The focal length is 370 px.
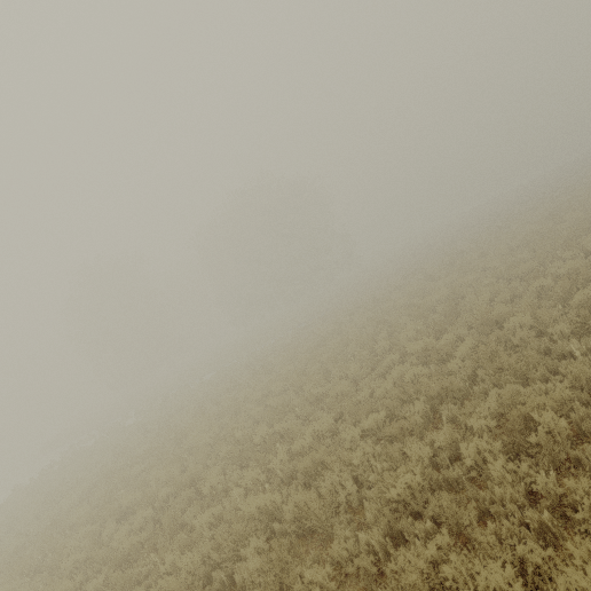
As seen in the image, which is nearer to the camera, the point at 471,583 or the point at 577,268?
the point at 471,583

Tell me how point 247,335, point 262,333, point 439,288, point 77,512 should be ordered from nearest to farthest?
point 77,512, point 439,288, point 262,333, point 247,335

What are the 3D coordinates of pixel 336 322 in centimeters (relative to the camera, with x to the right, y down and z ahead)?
(236, 154, 2121)

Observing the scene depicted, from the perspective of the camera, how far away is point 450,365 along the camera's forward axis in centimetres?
851

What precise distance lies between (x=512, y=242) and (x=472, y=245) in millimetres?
5273

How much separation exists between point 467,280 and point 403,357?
599 cm

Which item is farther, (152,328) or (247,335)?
(152,328)

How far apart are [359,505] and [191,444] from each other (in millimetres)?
9129

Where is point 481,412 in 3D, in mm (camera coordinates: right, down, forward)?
(3509, 2208, 6931)

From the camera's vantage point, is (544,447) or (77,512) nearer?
(544,447)

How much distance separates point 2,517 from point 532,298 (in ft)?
82.7

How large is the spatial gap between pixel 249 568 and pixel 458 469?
11.7 ft

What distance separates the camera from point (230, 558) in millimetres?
6334

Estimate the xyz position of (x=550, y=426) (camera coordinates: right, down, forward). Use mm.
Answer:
(3614, 1856, 5210)

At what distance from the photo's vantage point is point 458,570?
3891 millimetres

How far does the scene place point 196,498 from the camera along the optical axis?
32.7 ft

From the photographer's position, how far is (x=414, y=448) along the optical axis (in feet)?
20.6

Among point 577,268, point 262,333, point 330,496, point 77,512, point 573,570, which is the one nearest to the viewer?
point 573,570
